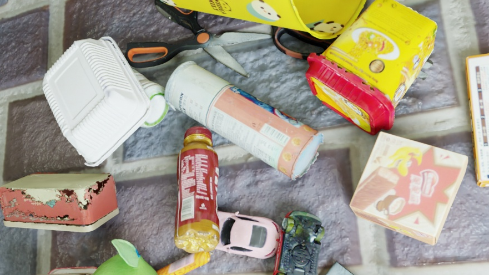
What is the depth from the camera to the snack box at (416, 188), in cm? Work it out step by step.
Opposite edges: (426, 143), (391, 229)
Physical size across the line of sight ≈ 10.5 cm
Apparent size = √((426 - 391)² + (229 - 143)²) = 93 px
Focal length ≈ 510 px
Depth = focal length · physical size / apparent size = 510 · 10.5 / 93 = 57.6 cm
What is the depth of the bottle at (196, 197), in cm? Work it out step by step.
Opposite edges: (201, 126), (196, 253)
Physical size across the line of sight ≈ 16.9 cm
Apparent size = √((201 - 196)² + (253 - 126)²) = 127 px
Depth = focal length · physical size / apparent size = 510 · 16.9 / 127 = 67.9 cm
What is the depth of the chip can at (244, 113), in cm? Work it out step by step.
Opposite edges: (171, 74), (315, 160)
Physical size across the line of sight ≈ 22.3 cm
Apparent size = √((315 - 171)² + (160 - 74)²) = 168 px
Depth = focal length · physical size / apparent size = 510 · 22.3 / 168 = 67.7 cm
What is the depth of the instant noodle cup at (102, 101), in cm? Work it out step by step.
Opposite edges: (66, 50), (122, 143)
Physical size across the line of sight ≈ 15.5 cm
Apparent size = √((122 - 66)² + (143 - 50)²) = 109 px
Depth = focal length · physical size / apparent size = 510 · 15.5 / 109 = 72.5 cm
